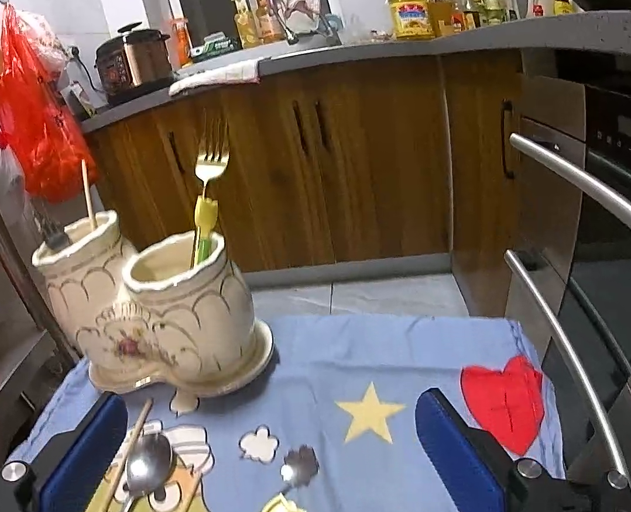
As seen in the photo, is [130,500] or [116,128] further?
[116,128]

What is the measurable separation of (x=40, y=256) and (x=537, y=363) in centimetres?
42.7

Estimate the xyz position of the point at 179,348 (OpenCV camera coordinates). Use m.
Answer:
(-0.095, 0.064, 0.234)

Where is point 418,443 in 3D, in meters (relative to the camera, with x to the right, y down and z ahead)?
(0.073, 0.122, 0.211)

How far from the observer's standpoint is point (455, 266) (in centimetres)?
118.3

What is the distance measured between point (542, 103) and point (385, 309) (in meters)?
0.833

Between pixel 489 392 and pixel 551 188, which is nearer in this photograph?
pixel 489 392

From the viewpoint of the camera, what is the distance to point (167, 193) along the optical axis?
1.146 meters

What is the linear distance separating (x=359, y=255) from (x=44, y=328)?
979mm

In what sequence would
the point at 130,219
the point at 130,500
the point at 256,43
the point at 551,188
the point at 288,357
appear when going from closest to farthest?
the point at 130,500 → the point at 288,357 → the point at 551,188 → the point at 130,219 → the point at 256,43

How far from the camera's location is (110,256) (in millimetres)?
241

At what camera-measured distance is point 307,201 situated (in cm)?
114.6

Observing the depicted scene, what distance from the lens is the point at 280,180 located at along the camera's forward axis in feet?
3.652

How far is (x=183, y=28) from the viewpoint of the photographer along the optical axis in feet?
4.636

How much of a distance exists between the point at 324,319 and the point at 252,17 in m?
1.543

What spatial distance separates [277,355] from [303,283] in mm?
999

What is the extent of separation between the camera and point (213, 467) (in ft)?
0.709

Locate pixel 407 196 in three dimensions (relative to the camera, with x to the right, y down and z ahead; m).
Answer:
(0.293, -0.192, 1.117)

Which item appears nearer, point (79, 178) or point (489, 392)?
point (489, 392)

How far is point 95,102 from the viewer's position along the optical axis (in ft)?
3.660

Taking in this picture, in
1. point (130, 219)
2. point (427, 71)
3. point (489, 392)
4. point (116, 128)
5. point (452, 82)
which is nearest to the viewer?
point (489, 392)

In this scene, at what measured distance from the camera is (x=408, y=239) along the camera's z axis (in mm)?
1194

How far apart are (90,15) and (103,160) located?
74.3 cm
